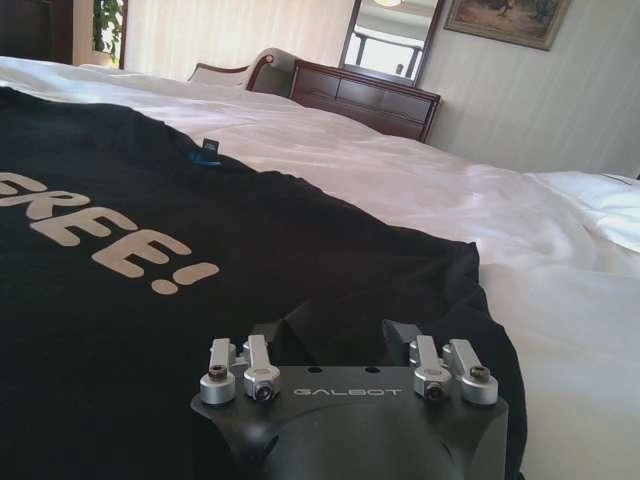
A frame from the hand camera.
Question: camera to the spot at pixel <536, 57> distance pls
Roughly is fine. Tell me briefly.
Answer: Around 2.83 m.

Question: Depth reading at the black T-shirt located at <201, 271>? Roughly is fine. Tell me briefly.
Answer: Estimated at 0.24 m.

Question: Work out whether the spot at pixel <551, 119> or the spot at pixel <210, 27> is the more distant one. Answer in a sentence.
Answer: I think the spot at pixel <210, 27>.

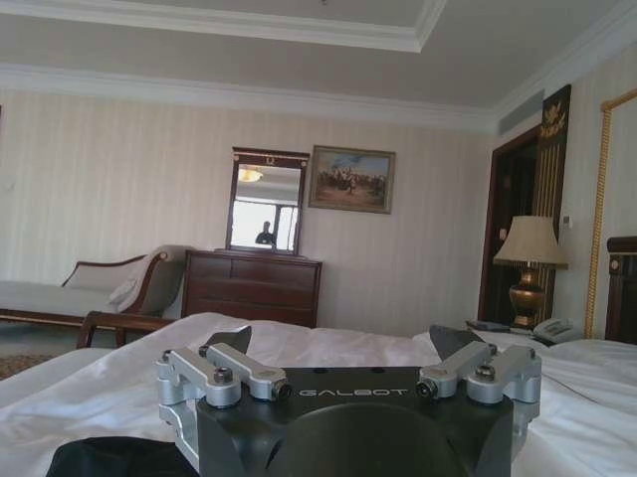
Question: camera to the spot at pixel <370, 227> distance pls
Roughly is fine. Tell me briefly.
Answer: Around 3.67 m.

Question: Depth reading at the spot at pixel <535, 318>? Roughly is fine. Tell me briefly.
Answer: Estimated at 2.44 m.

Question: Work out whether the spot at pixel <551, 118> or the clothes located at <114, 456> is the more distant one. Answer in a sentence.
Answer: I think the spot at pixel <551, 118>.

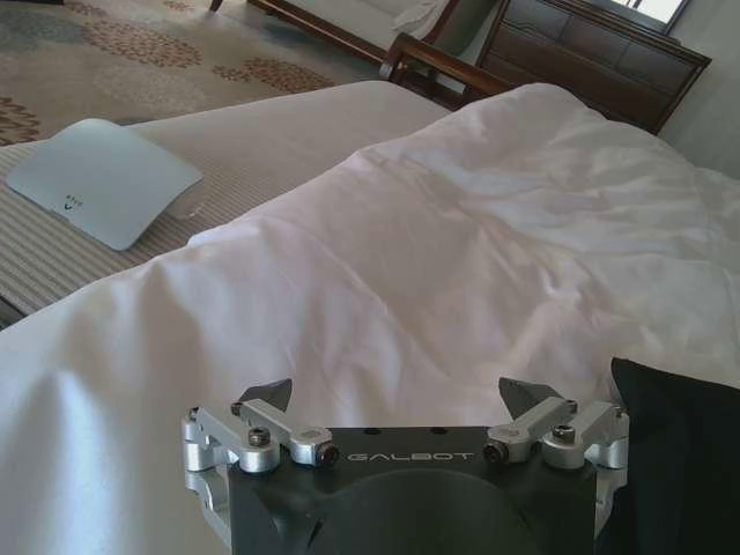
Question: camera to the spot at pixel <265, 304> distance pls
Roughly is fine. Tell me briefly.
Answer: Around 0.27 m.

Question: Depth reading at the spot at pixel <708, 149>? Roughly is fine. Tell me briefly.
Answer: Estimated at 2.79 m.

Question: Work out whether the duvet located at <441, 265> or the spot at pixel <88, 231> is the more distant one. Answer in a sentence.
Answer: I think the spot at pixel <88, 231>.

